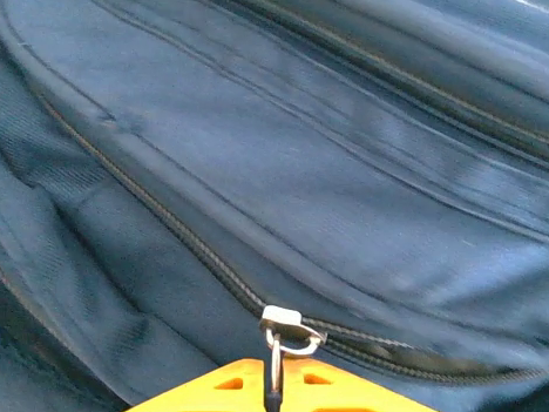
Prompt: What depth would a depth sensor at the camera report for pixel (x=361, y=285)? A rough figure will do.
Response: The camera is 9 cm from pixel (x=361, y=285).

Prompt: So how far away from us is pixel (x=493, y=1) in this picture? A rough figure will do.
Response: Somewhere near 12 cm.

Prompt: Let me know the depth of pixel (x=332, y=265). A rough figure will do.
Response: The depth is 9 cm.

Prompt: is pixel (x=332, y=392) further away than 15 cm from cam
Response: nope

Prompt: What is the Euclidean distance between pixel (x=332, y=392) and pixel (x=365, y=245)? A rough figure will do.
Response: My estimate is 3 cm.

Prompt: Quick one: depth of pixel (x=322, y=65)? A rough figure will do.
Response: Maybe 11 cm.

